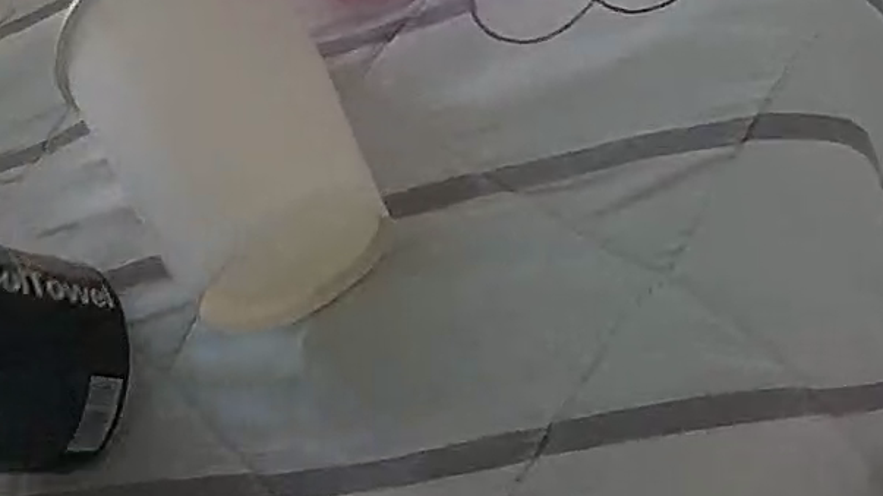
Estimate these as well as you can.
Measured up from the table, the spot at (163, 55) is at 58 mm.
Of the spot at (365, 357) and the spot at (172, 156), the spot at (365, 357) is lower.
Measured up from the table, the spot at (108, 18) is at 66 mm.
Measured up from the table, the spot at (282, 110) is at 43 mm.
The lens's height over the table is 203 mm.
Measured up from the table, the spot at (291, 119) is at 42 mm.
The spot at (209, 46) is 54 mm above the table.
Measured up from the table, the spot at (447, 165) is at 0 mm.
